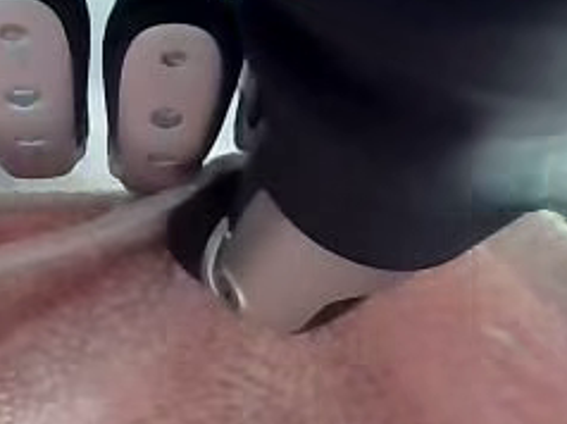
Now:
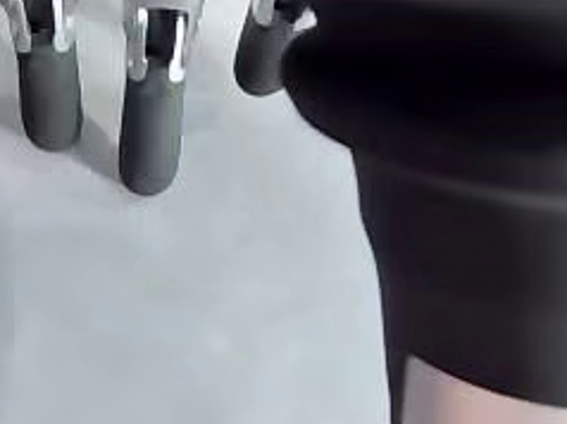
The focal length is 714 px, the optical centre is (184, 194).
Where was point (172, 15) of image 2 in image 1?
moved
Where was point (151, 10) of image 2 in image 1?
moved
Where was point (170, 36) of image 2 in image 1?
moved
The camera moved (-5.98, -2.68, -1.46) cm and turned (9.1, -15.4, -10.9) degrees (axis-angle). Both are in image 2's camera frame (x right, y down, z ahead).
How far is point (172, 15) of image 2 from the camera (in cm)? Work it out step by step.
Match in image 1: it moved, so can't triangulate
Estimated depth ≈ 13.0 cm
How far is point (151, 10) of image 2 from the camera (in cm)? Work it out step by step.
Match in image 1: it moved, so can't triangulate
Estimated depth ≈ 13.0 cm
